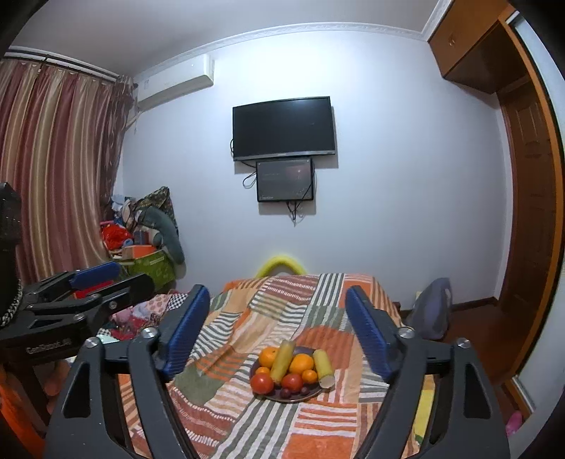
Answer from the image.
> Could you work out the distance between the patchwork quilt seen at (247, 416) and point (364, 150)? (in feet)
5
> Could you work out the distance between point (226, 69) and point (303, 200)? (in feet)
4
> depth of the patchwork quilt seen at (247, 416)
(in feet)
1
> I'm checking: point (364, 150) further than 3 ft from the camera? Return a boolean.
True
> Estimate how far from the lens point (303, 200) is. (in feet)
5
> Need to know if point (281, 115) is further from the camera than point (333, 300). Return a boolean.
True
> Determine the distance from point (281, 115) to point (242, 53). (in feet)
3
